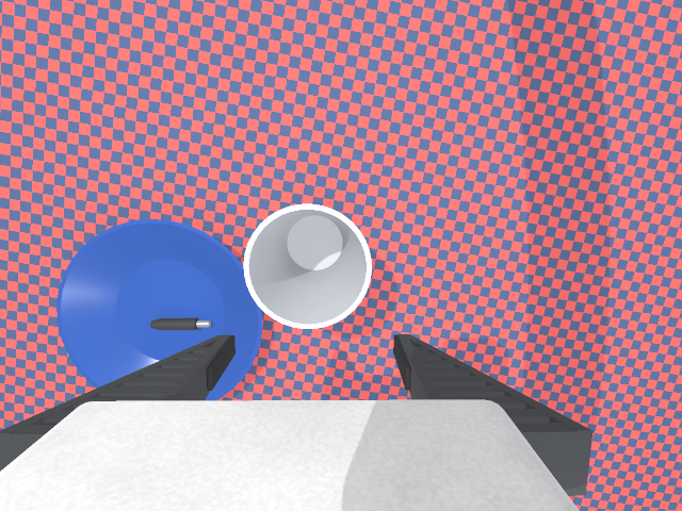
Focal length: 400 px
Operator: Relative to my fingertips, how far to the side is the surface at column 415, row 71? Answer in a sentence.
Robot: That's 6.6 cm to the right.
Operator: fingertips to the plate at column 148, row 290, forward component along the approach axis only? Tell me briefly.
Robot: 16.1 cm.
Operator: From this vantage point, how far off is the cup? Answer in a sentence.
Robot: It's roughly 31.8 cm from the lens.
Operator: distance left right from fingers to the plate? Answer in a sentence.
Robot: My estimate is 14.3 cm to the left.
